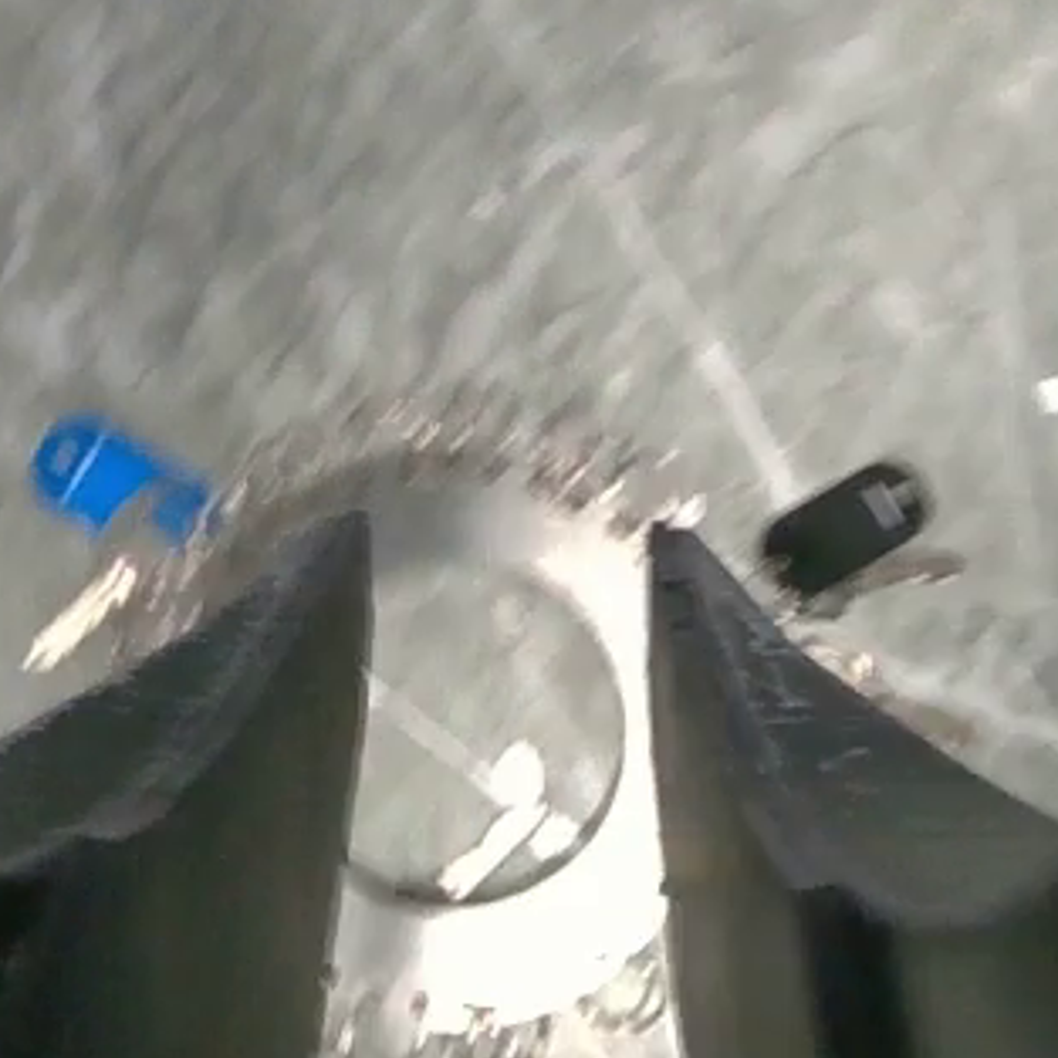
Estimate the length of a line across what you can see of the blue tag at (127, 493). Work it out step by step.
Physical span ≈ 4.3 cm
Opposite edges: (42, 440), (191, 534)
Span in pixels = sqrt((191 - 42)^2 + (534 - 440)^2) = 176 px
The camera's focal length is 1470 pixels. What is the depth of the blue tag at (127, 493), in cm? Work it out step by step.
Depth = focal length * physical span / span in pixels = 1470 * 4.3 / 176 = 35.9 cm
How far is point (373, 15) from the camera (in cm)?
37.8
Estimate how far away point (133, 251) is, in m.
0.366
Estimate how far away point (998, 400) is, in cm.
39.2
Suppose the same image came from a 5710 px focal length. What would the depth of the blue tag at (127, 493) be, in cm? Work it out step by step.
Depth = focal length * physical span / span in pixels = 5710 * 4.3 / 176 = 139.5 cm
